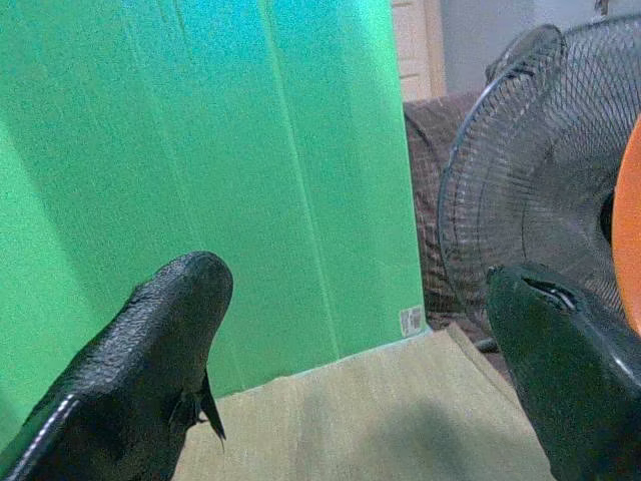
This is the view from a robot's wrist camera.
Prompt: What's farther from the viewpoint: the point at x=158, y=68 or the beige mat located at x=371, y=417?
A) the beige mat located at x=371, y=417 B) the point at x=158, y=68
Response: A

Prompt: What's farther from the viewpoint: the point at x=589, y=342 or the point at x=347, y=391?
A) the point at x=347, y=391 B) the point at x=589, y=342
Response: A

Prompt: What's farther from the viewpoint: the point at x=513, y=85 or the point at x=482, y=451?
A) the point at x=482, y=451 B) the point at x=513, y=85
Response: B

